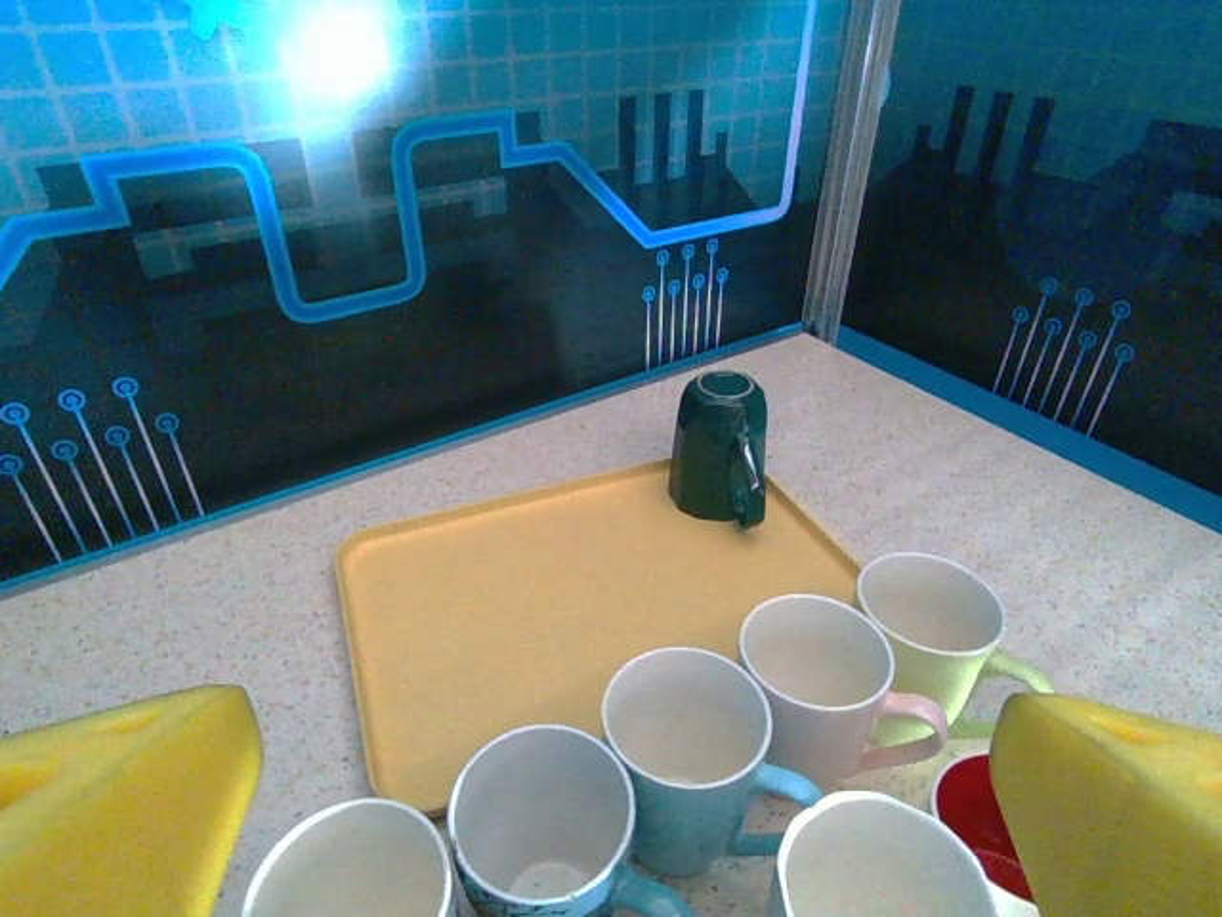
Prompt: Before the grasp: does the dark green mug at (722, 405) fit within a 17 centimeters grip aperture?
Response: yes

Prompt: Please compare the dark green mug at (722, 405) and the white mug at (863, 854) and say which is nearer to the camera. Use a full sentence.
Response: Of the dark green mug at (722, 405) and the white mug at (863, 854), the one in front from the camera's view is the white mug.

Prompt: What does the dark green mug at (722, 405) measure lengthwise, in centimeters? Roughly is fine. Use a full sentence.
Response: A ruler laid along the dark green mug at (722, 405) would read about 12 centimeters.

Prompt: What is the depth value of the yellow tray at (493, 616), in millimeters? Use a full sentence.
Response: Looking through the camera, the yellow tray at (493, 616) is about 549 millimeters away.

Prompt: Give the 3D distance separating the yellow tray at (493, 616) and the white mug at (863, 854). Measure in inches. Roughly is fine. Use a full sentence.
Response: The distance separating the yellow tray at (493, 616) and the white mug at (863, 854) is roughly 12 inches.

